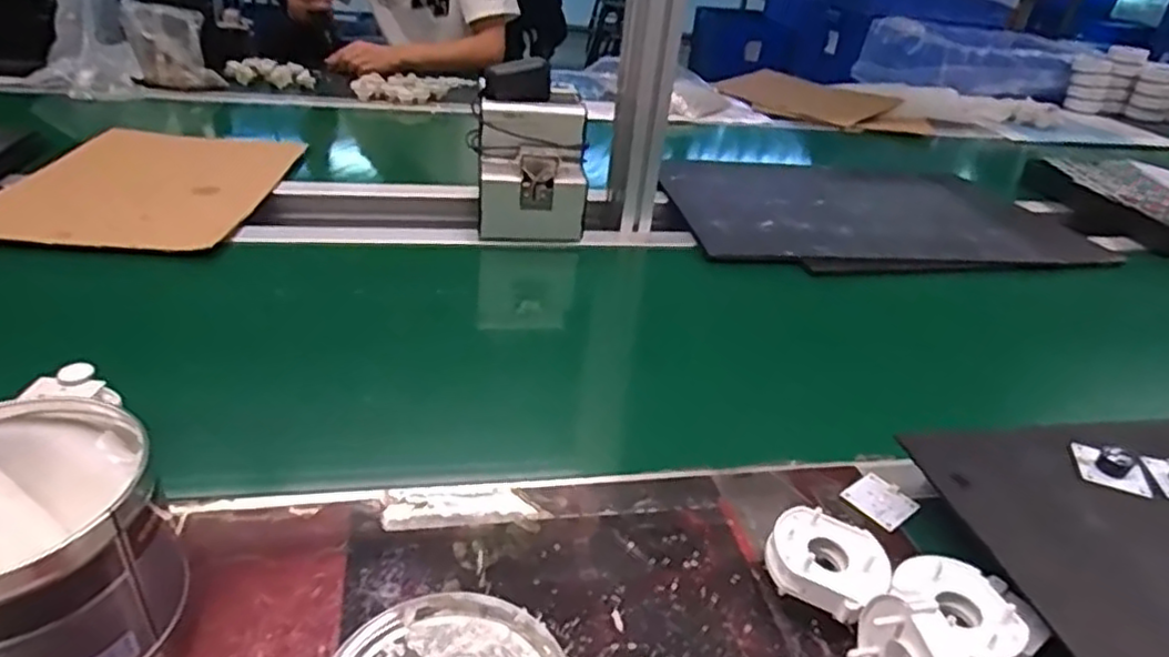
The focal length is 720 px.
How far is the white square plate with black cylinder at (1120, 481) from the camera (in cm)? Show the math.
Endpoints: (1070, 444), (1153, 498)
Real size ≈ 7.2 cm
Size in the image = sqrt((1153 - 1070)^2 + (498 - 444)^2) = 99 px
Distance from the camera = focal length * real size / size in the image = 720 * 7.2 / 99 = 52.4 cm
